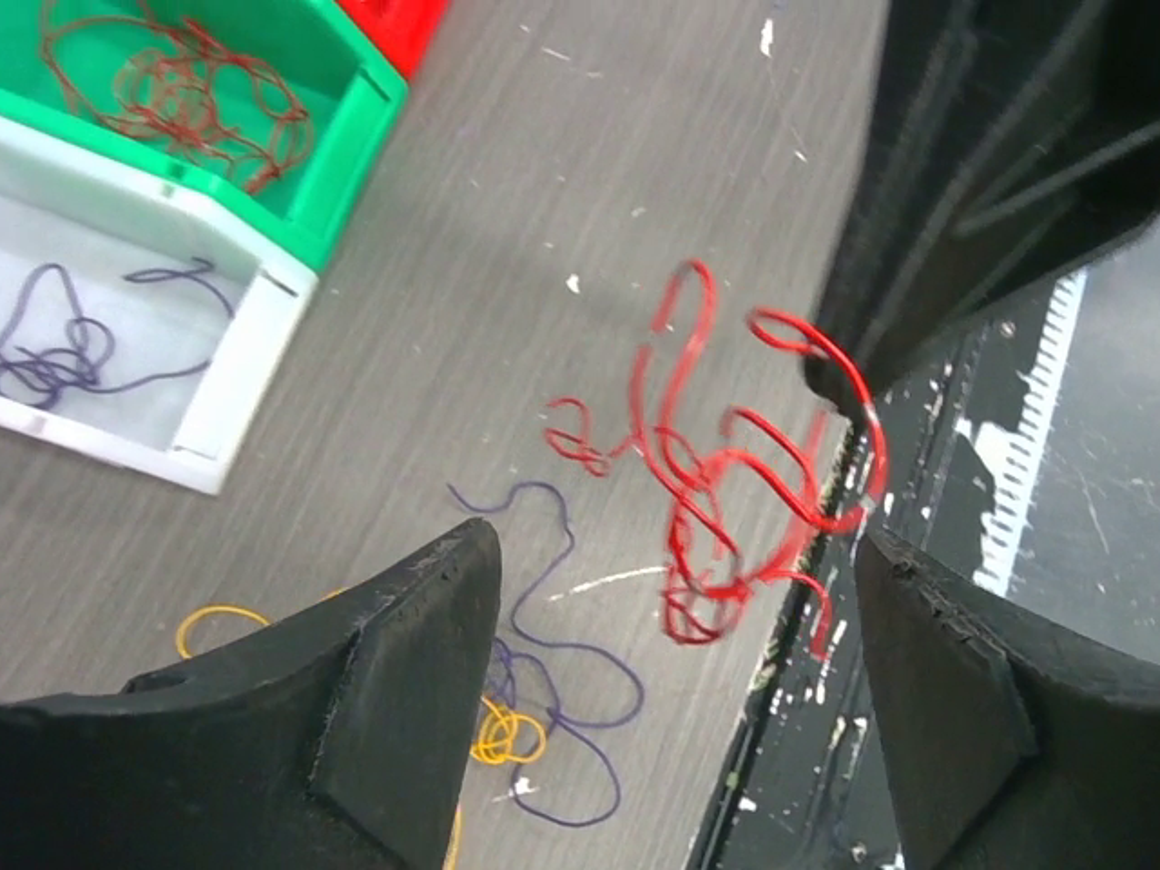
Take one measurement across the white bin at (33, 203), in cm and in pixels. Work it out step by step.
Actual size ≈ 12.1 cm
Opposite edges: (23, 432), (125, 166)
Size in the image = √((125 - 23)² + (432 - 166)²) = 285 px
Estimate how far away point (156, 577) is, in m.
0.38
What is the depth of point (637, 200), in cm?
48.8
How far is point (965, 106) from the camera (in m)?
0.13
